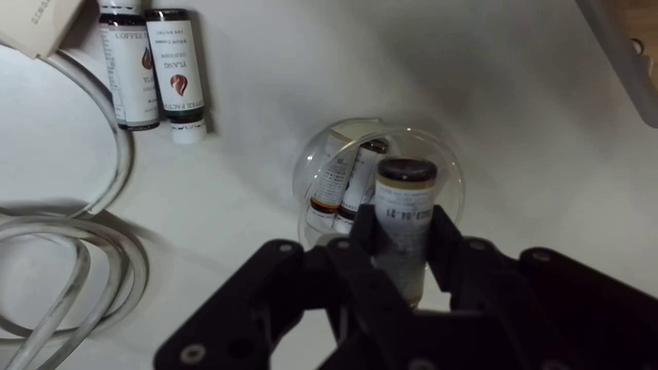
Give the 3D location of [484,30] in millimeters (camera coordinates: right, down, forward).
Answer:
(118, -122, 292)

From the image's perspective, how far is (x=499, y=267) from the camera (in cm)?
11.3

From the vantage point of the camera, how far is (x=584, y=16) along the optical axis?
1.036 ft

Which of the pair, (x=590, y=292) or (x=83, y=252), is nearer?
(x=590, y=292)

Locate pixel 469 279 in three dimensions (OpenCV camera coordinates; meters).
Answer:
(0.045, 0.030, 0.122)

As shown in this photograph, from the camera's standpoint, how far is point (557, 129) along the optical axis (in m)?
0.359

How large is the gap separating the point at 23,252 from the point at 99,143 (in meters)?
0.096

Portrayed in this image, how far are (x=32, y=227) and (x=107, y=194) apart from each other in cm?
4.6

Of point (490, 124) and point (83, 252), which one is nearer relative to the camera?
point (83, 252)

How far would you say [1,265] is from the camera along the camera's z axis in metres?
0.256

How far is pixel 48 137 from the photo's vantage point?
23.2 cm

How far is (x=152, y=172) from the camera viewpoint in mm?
261

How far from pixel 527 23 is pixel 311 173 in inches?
8.28

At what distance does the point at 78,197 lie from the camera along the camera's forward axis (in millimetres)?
252

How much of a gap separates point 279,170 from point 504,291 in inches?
8.41

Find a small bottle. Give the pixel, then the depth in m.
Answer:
(405, 202), 0.151 m

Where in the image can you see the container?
(452, 190)

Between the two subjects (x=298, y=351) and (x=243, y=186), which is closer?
(x=243, y=186)

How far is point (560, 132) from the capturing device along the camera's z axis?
36.1 centimetres
